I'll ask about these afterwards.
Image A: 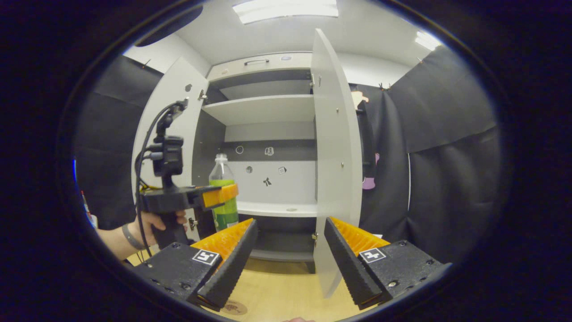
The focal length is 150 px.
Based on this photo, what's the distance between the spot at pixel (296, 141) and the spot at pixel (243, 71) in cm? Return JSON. {"value_cm": 45.6}
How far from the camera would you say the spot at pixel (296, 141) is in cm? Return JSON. {"value_cm": 70.8}
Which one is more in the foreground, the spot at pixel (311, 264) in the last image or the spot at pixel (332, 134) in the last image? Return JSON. {"value": "spot at pixel (332, 134) in the last image"}
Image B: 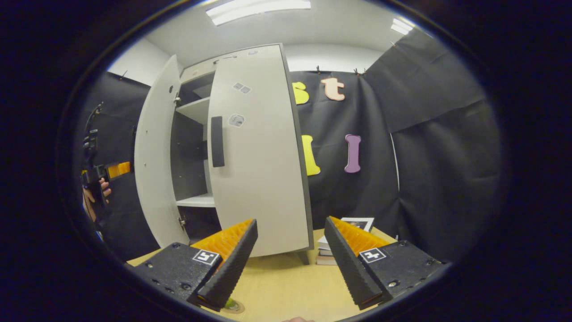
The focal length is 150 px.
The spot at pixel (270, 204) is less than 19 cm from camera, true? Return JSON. {"value": false}
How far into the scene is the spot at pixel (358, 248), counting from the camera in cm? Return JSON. {"value_cm": 7.8}
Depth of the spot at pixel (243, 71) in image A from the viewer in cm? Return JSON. {"value_cm": 46.0}
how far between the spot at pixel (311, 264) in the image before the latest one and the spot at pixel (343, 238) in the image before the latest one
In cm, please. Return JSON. {"value_cm": 53.9}
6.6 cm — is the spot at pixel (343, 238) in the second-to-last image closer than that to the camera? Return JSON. {"value": false}
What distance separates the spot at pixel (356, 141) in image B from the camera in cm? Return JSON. {"value_cm": 88.6}
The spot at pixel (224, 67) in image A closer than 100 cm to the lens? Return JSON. {"value": true}
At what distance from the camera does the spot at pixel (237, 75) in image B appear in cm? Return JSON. {"value_cm": 37.9}
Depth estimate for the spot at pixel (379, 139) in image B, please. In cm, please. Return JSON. {"value_cm": 85.5}
